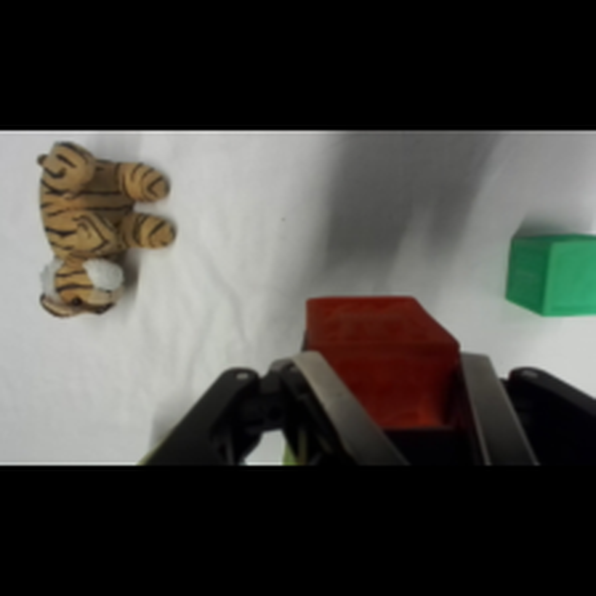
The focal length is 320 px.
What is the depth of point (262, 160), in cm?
27.4
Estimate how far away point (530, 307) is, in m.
0.255
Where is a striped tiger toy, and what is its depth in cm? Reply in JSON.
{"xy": [89, 219], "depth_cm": 22.8}
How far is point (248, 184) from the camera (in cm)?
28.0
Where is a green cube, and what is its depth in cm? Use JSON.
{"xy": [549, 275], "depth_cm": 23.5}
